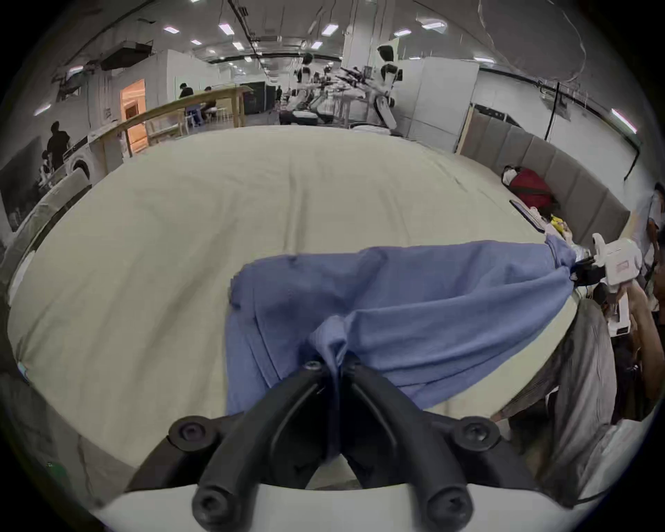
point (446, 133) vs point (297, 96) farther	point (297, 96)
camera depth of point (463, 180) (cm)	49
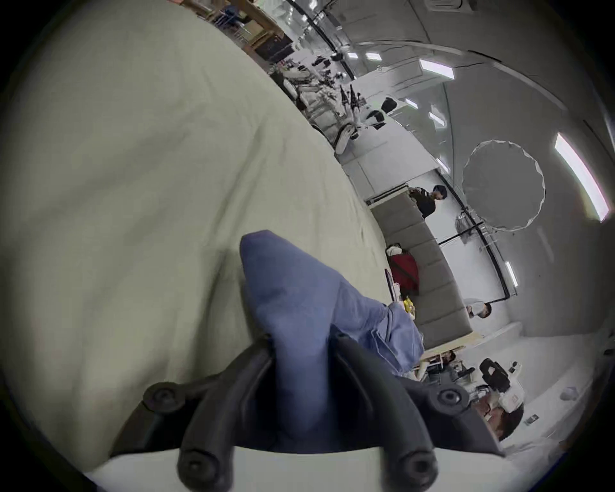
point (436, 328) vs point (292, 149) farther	point (436, 328)
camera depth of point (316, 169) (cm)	42
